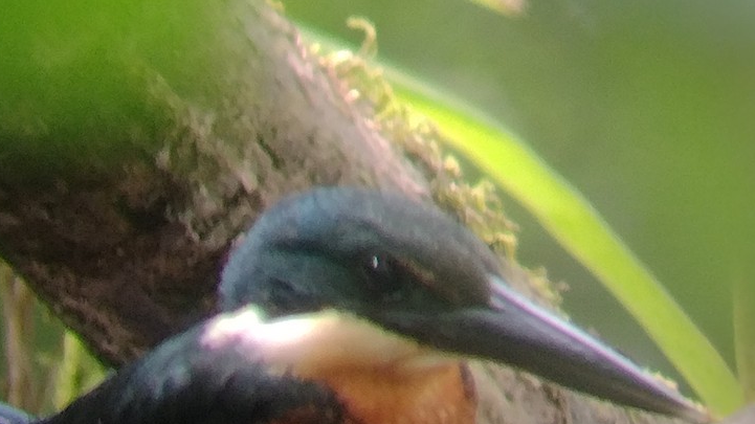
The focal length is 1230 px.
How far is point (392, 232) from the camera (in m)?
0.195
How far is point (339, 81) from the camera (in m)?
0.225
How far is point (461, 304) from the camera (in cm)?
19.3
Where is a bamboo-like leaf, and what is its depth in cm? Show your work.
Position in the image: (579, 237)
Edge pixels: (385, 68), (742, 400)
Apparent span = √((742 - 385)² + (400 - 68)²) = 488 px
True span ≈ 8.8 cm
Distance from the camera = focal length · true span / apparent span = 1230 · 8.8 / 488 = 22.2 cm
